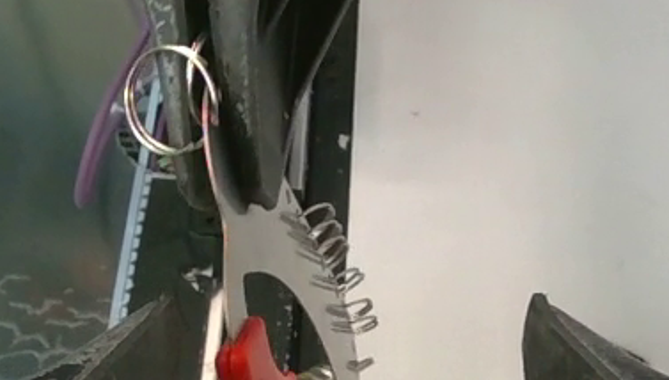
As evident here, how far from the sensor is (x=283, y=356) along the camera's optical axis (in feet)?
1.72

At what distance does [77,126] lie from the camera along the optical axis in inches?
24.27

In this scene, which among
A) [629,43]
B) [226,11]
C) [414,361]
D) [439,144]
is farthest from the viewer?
[629,43]

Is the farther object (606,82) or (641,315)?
(606,82)

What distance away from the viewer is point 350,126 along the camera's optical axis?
0.62 metres

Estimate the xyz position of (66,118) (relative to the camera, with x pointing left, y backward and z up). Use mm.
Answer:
(213, -620, 57)

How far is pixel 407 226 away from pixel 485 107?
12.5 centimetres

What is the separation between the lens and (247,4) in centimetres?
15.9

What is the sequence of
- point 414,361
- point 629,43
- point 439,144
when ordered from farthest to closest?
point 629,43
point 439,144
point 414,361

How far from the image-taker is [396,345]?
0.53 metres

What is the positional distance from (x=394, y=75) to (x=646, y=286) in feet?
0.85

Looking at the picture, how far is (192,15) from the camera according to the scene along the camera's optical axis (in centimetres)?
16.1

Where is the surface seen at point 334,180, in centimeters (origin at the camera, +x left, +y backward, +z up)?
(-0.1, -59.6, 0.7)

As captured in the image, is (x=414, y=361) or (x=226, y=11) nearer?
(x=226, y=11)

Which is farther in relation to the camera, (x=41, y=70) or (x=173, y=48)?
(x=41, y=70)

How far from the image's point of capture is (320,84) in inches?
25.06

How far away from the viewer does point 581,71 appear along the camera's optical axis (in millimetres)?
635

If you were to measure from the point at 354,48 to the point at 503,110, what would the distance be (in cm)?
13.6

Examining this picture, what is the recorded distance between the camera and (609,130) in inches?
23.93

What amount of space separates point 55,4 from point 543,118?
42.6 cm

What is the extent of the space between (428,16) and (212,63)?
20.82 inches

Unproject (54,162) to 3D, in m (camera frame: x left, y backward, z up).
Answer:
(0.217, -0.601, 0.021)

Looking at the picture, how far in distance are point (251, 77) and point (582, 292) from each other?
0.44 m
